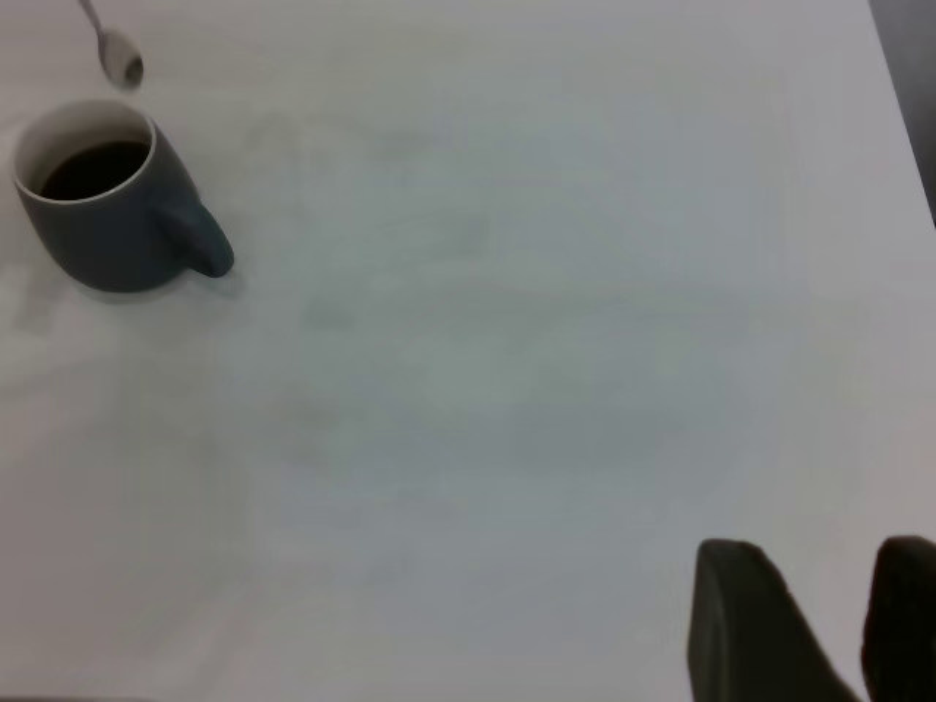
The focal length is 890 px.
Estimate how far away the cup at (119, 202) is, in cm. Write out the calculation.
Physical span ≈ 9.6 cm
Edge pixels: (46, 246), (183, 165)
Span in pixels = √((183 - 46)² + (246 - 165)²) = 159 px
Distance from the camera = focal length · physical span / span in pixels = 890 · 9.6 / 159 = 53.7 cm
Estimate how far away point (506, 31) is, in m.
0.694
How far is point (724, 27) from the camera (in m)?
0.702
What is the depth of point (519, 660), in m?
0.461
